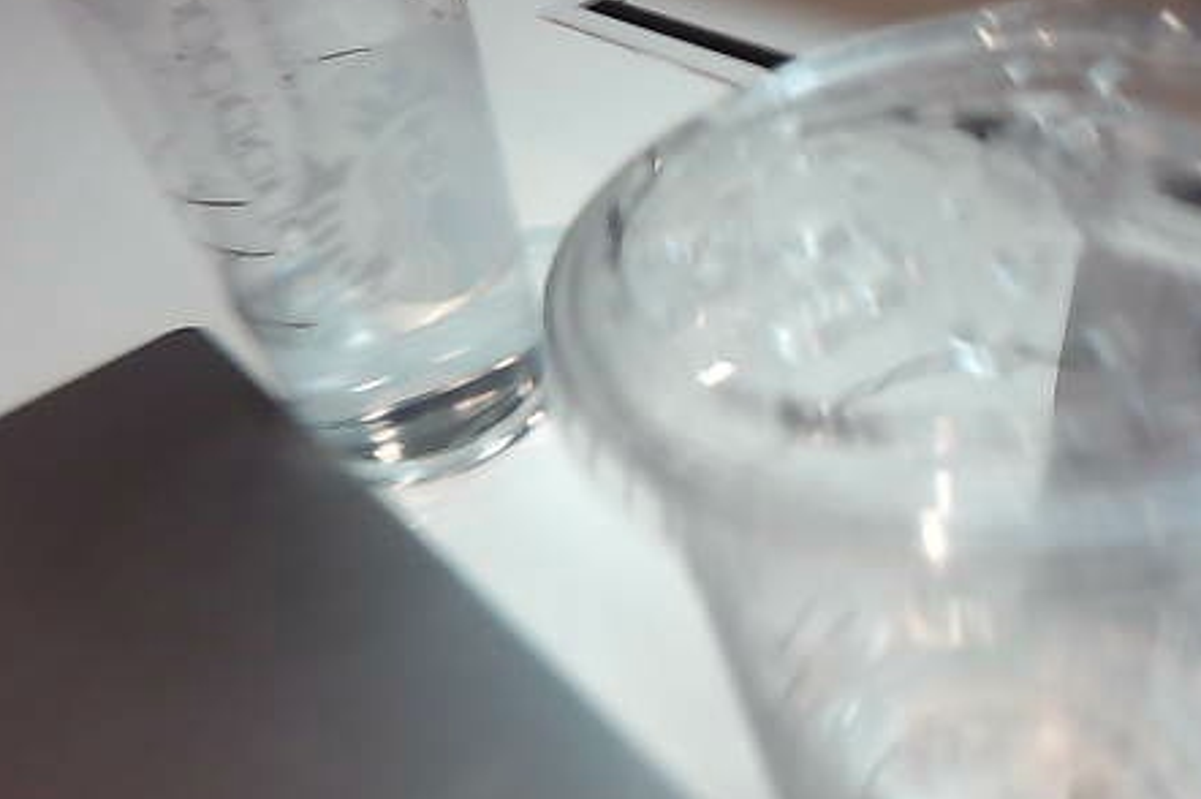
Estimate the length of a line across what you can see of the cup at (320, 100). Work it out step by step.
Real span ~ 7.4 cm
Edge pixels: (175, 199), (463, 4)
Span in the image = sqrt((463 - 175)**2 + (199 - 4)**2) = 348 px
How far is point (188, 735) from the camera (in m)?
0.229
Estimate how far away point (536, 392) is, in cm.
32.3
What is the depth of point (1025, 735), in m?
0.221
